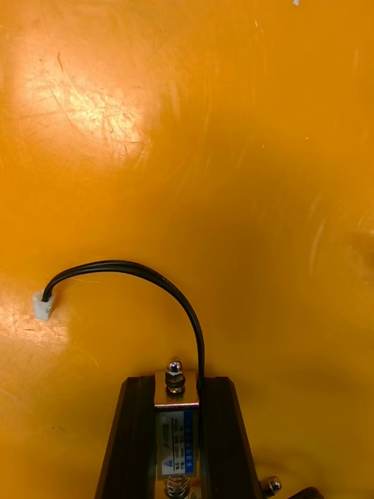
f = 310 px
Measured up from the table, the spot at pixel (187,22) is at 0 centimeters.
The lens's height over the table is 9 centimeters.
